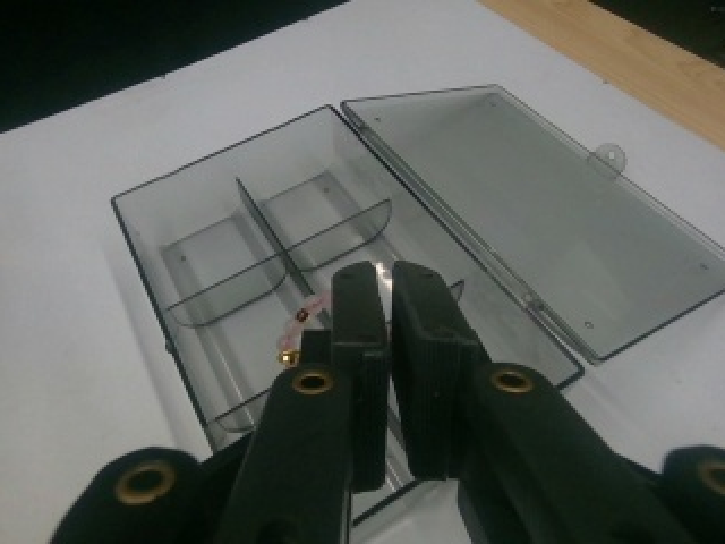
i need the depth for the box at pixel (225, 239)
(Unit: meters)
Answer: Maybe 0.273 meters.
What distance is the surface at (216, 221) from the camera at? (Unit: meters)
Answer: It's about 0.279 meters away.
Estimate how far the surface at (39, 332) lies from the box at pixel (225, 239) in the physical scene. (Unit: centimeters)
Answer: The distance is about 10.7 centimeters.
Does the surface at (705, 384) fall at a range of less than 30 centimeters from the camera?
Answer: yes
